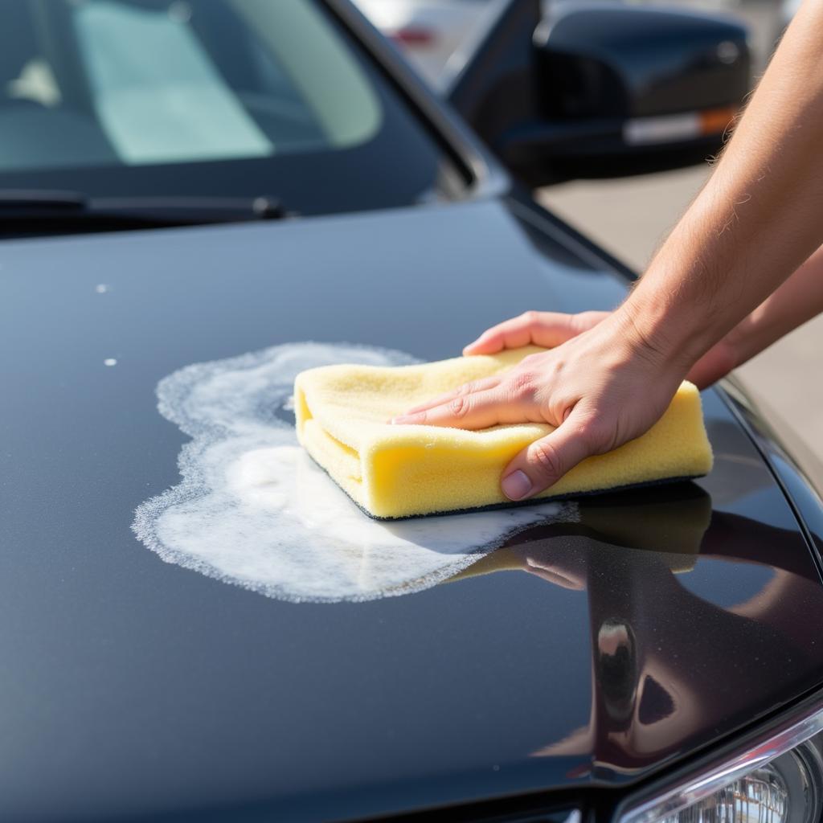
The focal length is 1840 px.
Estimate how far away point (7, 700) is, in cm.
83.3
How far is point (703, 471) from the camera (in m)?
1.05
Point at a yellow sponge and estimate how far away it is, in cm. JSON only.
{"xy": [459, 452], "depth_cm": 99.2}
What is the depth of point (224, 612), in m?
0.88
